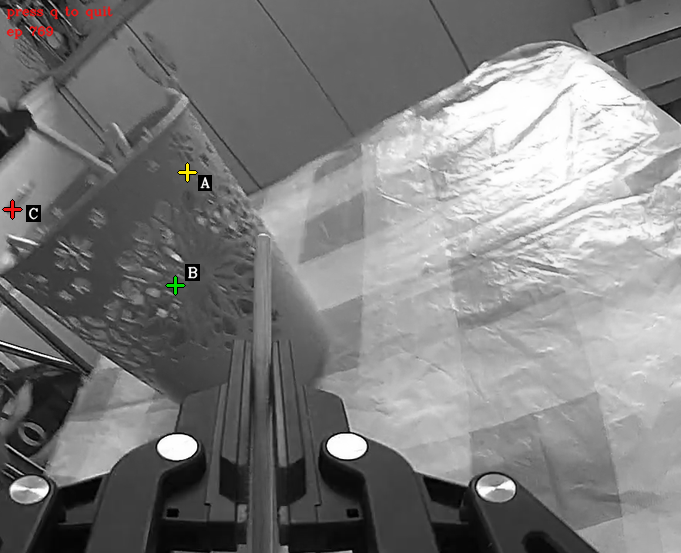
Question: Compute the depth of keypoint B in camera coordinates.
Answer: About 19.5 cm.

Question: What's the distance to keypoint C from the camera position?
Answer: About 108.8 cm.

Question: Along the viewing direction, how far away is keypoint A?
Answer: About 18.9 cm.

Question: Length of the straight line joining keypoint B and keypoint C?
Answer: About 123.8 cm.

